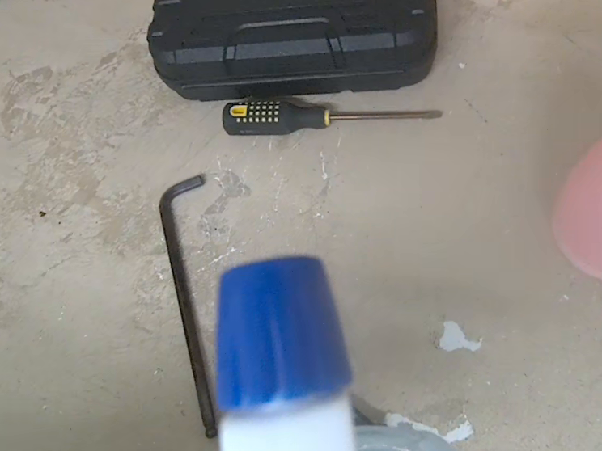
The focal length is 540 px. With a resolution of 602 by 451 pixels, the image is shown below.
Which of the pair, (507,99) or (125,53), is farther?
(125,53)

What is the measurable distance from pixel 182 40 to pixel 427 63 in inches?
8.18

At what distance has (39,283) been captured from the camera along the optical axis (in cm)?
49.2

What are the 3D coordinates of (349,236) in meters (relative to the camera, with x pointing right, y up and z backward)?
(0.042, -0.008, -0.443)

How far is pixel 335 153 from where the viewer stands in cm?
47.3

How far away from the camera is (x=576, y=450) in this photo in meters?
0.353

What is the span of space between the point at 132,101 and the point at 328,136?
20.3 cm

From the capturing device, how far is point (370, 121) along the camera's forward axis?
1.564ft

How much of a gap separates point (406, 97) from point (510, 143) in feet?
0.323

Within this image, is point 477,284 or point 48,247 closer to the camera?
point 477,284

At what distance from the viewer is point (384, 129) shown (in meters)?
0.471

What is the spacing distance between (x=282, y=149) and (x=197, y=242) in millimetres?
106

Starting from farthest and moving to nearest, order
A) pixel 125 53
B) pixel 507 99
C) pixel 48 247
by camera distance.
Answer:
1. pixel 125 53
2. pixel 48 247
3. pixel 507 99

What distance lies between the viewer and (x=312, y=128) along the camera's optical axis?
0.484 metres

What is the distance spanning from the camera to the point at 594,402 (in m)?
0.361

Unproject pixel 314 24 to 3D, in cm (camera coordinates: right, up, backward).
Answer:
(1.3, 15.3, -44.0)

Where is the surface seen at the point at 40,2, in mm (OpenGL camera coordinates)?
(-289, 234, -626)

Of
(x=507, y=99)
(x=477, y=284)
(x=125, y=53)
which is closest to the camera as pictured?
(x=477, y=284)

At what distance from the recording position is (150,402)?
0.431 metres

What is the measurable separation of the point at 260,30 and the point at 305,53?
4.3cm

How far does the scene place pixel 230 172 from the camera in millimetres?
489

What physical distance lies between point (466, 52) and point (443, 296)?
0.214 metres
